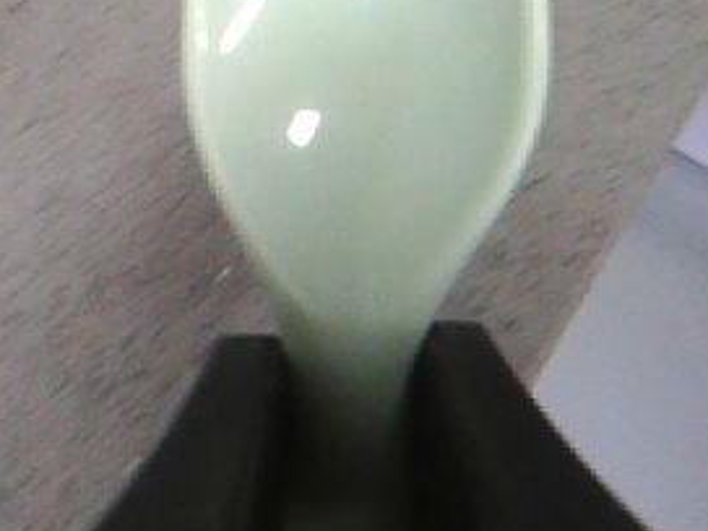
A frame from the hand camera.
<question>Which has the larger depth value, the surface at column 136, row 32 or the spoon @ column 368, row 19?</question>
<answer>surface at column 136, row 32</answer>
<question>Which has the larger depth value, the surface at column 678, row 459 or the surface at column 76, row 378?</question>
<answer>surface at column 678, row 459</answer>
<question>Which has the larger depth value, the surface at column 6, row 422 or the surface at column 698, row 381?</question>
<answer>surface at column 698, row 381</answer>
<question>please estimate depth for the surface at column 14, row 6
Give it in cm. Digits only.</question>
<answer>42.0</answer>
